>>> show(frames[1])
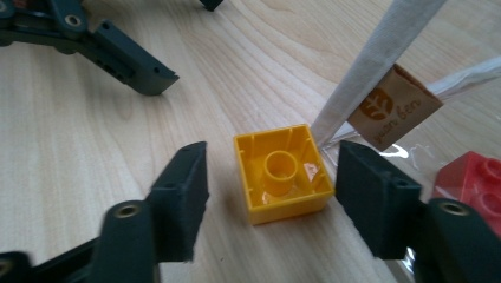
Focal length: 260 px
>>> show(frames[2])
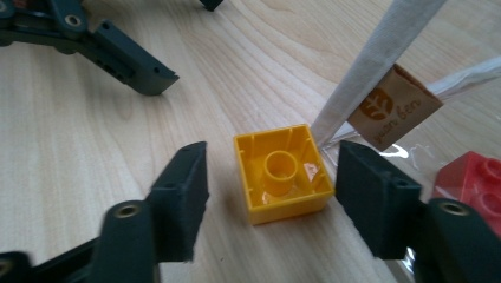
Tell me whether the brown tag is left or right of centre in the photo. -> Right
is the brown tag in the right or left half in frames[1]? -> Right
